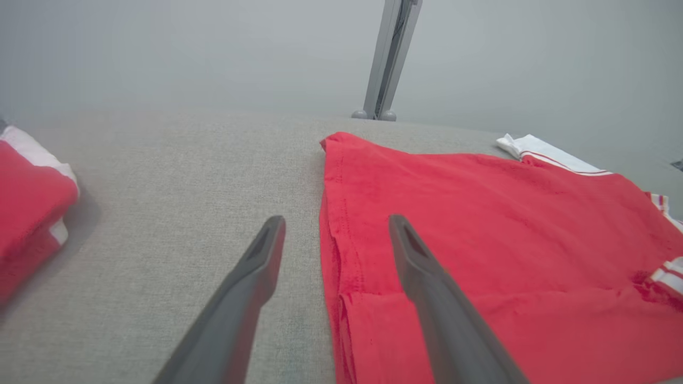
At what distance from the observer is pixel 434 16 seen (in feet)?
1.71

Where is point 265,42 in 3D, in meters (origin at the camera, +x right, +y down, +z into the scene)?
(-0.156, -0.334, 0.538)

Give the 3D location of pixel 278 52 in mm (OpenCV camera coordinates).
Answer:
(-133, -321, 553)

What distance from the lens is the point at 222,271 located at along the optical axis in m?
0.19

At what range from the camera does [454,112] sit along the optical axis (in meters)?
0.68

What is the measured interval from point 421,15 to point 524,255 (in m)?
0.52

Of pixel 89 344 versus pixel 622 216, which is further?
pixel 622 216

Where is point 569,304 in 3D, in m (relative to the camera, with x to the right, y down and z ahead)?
(0.175, 0.078, 0.194)

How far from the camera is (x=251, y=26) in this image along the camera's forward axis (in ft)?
1.69

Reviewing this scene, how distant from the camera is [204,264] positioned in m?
0.19

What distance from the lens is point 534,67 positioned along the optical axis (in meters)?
0.59

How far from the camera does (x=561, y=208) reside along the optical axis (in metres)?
0.27

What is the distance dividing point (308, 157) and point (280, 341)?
0.19 meters

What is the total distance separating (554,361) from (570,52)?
2.327 ft

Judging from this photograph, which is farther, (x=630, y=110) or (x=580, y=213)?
(x=630, y=110)

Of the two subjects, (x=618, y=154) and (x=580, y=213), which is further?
(x=618, y=154)

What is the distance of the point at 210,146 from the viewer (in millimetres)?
287

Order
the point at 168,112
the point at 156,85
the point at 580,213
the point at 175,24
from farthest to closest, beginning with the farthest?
the point at 156,85 > the point at 175,24 > the point at 168,112 > the point at 580,213

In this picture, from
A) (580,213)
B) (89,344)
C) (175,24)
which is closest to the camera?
(89,344)

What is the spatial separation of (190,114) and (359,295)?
0.32m

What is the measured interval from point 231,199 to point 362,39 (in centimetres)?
47.9

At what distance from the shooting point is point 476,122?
697mm

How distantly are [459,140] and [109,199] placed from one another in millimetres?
406
